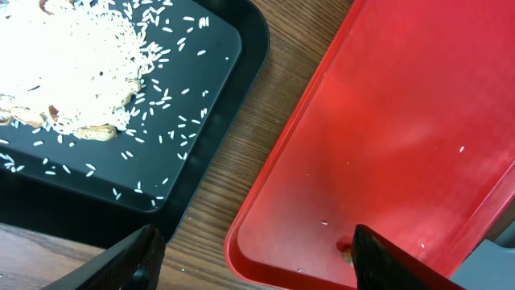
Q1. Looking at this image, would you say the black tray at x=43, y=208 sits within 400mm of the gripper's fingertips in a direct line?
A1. Yes.

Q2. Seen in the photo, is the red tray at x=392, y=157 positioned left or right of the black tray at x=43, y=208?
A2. right

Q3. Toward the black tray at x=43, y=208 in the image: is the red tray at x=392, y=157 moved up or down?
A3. down

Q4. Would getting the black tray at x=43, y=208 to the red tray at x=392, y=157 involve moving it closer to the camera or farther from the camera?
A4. farther

